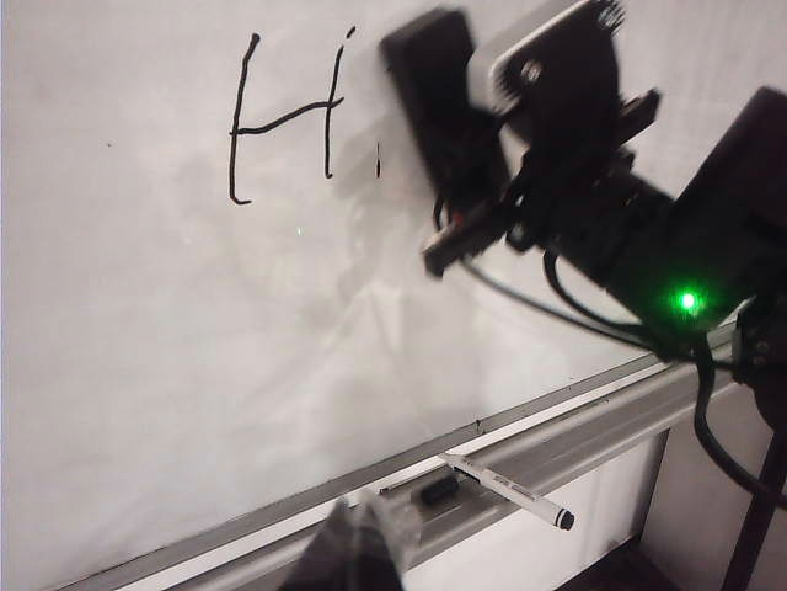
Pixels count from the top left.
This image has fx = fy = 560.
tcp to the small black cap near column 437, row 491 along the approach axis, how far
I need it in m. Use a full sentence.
The approach-axis offset between the TCP and the small black cap near column 437, row 491 is 0.279 m.
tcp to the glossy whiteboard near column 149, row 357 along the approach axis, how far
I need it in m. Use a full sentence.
The approach-axis offset between the TCP and the glossy whiteboard near column 149, row 357 is 0.204 m.
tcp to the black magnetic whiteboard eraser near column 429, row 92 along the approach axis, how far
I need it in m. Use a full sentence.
The approach-axis offset between the TCP and the black magnetic whiteboard eraser near column 429, row 92 is 0.294 m.
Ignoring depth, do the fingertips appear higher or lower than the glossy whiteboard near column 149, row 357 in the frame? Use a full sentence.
The fingertips are lower in the frame.
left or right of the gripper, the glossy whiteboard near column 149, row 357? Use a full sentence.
Horizontally, the glossy whiteboard near column 149, row 357 is offset from the gripper to the left.
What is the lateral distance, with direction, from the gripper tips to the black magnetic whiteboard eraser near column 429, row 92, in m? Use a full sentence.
The TCP must translate sideways to align with the black magnetic whiteboard eraser near column 429, row 92, by 0.022 m to the right.
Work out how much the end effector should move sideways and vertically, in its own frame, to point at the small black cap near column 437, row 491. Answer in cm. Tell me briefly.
It's 3.5 cm to the right and 30.4 cm down.
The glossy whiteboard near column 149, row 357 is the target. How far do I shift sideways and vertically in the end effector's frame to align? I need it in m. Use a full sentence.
The gripper should go 0.142 m to the left and 0.111 m down.
